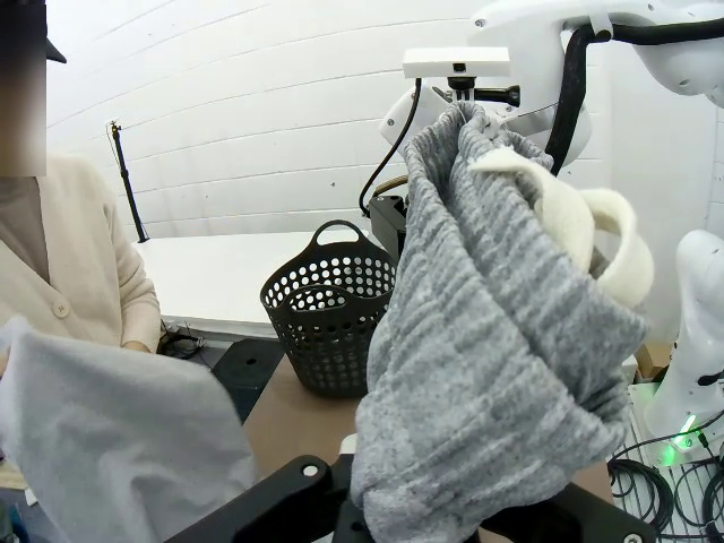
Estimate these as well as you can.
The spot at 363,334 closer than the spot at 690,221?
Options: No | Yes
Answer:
Yes
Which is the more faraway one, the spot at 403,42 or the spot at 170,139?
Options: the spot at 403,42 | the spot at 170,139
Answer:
the spot at 170,139
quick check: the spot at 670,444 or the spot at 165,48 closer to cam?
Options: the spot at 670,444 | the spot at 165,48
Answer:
the spot at 670,444
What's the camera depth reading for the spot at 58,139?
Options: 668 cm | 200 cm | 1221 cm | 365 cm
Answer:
200 cm
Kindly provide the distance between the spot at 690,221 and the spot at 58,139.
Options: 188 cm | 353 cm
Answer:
353 cm
